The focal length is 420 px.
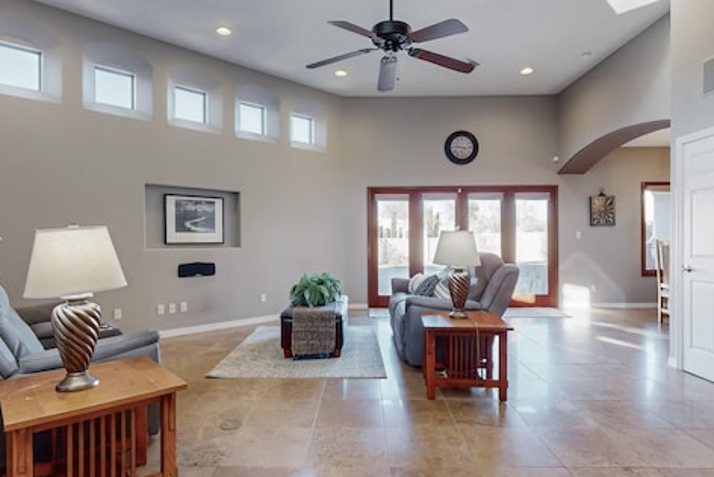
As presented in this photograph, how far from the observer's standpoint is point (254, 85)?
6.02 metres

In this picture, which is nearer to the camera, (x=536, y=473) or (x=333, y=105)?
(x=536, y=473)

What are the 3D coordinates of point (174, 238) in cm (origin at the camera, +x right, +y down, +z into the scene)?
(-232, 0, 538)

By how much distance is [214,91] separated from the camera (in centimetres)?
567

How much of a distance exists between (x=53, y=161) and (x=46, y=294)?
3.45 meters

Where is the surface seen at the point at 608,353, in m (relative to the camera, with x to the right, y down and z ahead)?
(2.62, 1.19, 4.27)

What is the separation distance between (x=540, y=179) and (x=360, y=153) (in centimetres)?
310

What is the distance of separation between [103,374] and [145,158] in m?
3.71

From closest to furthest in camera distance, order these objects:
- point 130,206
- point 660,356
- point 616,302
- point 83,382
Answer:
point 83,382
point 660,356
point 130,206
point 616,302

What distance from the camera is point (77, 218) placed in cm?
456

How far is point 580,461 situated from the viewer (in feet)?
7.26

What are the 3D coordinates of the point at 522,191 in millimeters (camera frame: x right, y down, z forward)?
(2856, -810, 7112)

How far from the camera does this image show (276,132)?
631 cm

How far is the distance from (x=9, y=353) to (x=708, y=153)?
501 cm

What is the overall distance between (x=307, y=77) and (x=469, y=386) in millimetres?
4979

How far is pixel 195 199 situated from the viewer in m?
5.58

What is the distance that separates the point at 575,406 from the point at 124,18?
5.70 m

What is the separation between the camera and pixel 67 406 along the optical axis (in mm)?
1615

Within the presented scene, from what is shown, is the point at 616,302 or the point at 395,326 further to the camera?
the point at 616,302

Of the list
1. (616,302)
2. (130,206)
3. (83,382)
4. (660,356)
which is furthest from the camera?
(616,302)

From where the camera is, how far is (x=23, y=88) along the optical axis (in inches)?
170

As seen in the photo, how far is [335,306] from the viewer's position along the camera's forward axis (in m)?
4.25
